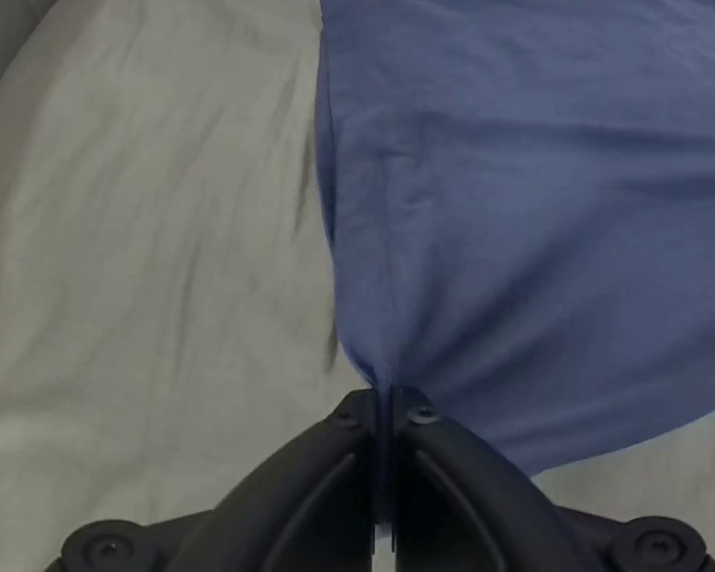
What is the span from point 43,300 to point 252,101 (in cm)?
19.2

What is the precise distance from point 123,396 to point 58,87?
0.335 m

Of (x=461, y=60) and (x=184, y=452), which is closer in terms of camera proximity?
(x=184, y=452)

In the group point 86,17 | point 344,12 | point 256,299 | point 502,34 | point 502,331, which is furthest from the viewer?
point 86,17

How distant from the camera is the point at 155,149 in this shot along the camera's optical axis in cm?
22.6

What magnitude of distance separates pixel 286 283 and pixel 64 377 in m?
0.150

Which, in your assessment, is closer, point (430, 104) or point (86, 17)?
point (430, 104)

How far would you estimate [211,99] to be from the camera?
231 millimetres

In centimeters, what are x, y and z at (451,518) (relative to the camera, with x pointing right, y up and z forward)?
(1.8, -4.7, 6.8)

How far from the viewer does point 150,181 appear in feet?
0.714

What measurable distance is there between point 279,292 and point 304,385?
1.77 inches

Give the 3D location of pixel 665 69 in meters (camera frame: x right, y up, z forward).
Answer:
(0.207, 0.138, 0.177)

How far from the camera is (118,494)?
161 mm

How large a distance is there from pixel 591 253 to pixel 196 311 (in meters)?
0.190

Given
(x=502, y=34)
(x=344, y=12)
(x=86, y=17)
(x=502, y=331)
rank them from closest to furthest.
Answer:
(x=502, y=331)
(x=502, y=34)
(x=344, y=12)
(x=86, y=17)

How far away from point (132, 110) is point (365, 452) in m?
0.288

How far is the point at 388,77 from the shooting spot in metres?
0.205

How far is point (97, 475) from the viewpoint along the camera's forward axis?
165mm

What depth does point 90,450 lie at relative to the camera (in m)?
0.170

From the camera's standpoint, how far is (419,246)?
0.541 feet

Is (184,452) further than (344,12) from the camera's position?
No

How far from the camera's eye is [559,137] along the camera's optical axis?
174 mm

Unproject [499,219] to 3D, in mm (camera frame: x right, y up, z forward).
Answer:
(63, 29, 165)
